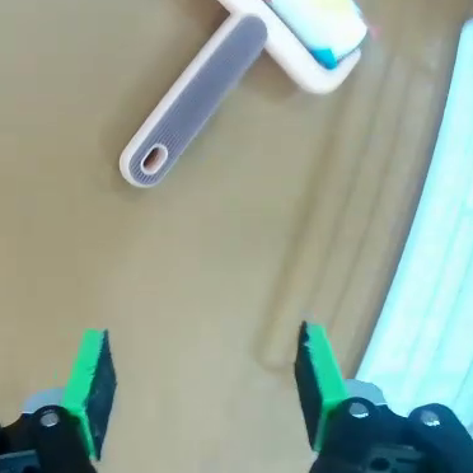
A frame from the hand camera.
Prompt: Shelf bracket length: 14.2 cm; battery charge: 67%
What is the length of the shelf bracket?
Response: 14.2 cm

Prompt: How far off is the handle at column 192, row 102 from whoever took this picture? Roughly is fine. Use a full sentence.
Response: The estimated depth of the handle at column 192, row 102 from the camera is 25 cm.

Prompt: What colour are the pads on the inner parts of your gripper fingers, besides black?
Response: Bright green

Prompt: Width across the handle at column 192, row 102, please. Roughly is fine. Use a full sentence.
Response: In reality, the handle at column 192, row 102 is 3 cm wide.

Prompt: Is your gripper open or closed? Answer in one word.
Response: Open

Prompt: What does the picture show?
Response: Your two green-and-black gripper fingers are over a tan surface, with a grey-and-white handled tool that looks like a lint roller ahead and a pale aqua object on the right.

